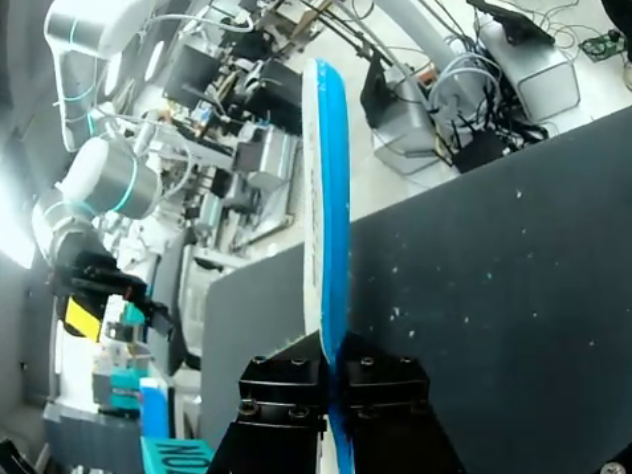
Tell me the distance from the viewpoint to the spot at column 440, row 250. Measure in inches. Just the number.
8.3
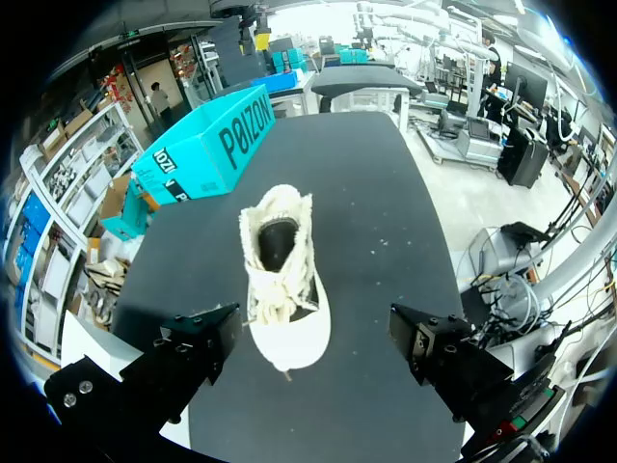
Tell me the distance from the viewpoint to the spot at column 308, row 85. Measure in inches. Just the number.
45.9
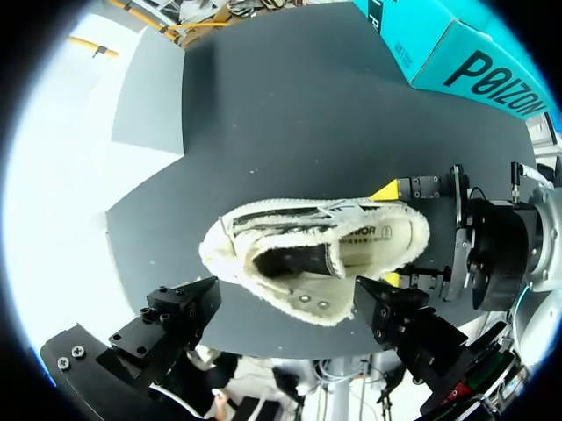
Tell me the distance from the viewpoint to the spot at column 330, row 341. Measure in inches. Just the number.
9.4
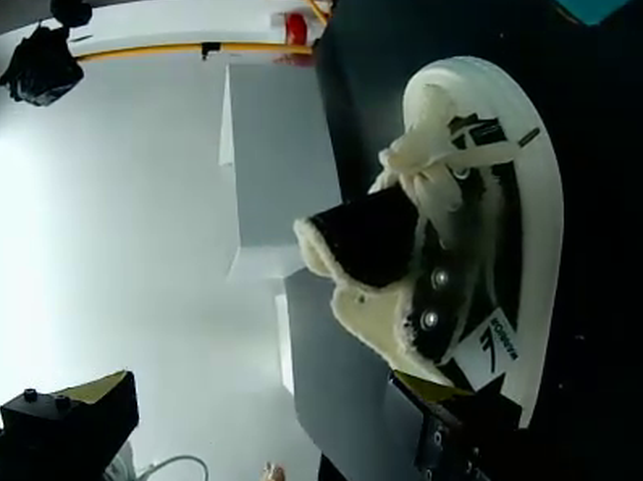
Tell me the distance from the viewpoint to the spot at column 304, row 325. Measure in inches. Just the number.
26.3
